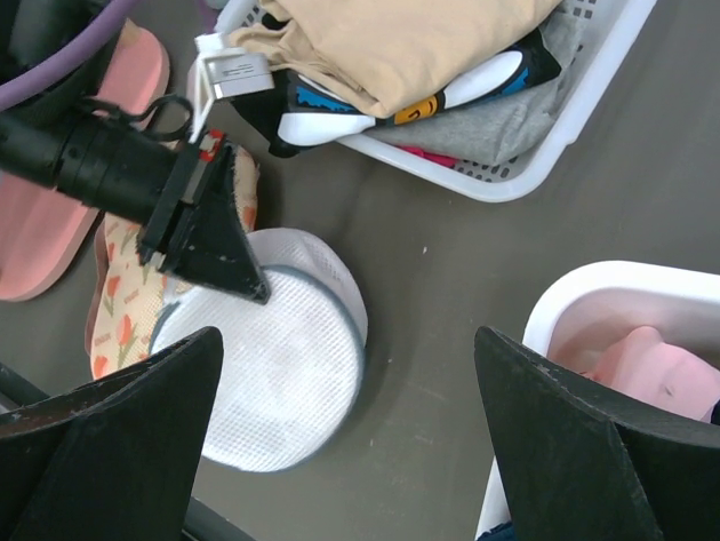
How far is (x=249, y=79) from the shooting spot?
0.294 m

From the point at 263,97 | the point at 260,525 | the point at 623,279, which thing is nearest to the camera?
the point at 623,279

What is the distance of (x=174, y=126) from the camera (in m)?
0.564

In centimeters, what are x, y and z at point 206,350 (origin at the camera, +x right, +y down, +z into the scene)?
(-4.5, 2.3, 13.0)

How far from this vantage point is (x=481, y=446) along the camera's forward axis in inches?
14.19

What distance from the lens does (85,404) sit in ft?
0.265

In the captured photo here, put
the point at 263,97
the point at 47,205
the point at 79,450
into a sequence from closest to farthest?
the point at 79,450
the point at 263,97
the point at 47,205

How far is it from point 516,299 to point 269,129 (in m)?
0.251

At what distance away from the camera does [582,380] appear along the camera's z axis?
0.098m

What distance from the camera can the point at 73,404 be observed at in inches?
3.19

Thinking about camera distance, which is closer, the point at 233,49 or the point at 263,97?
the point at 233,49

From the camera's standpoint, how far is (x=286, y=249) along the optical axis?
0.382 meters

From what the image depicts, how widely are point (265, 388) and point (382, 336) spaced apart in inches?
4.58

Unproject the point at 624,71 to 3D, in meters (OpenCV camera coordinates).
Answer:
(0.243, -0.182, 0.408)

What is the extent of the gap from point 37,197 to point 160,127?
0.606 feet

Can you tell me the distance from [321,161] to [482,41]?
20.2 cm

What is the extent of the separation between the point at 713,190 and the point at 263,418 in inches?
15.90

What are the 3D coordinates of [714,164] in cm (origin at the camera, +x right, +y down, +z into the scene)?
(29.0, -8.7, 36.4)

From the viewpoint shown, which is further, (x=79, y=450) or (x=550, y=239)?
(x=550, y=239)

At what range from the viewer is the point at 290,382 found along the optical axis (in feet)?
1.156

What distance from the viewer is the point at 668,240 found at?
1.178 feet

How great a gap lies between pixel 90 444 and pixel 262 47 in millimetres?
379

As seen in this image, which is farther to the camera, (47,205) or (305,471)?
(47,205)
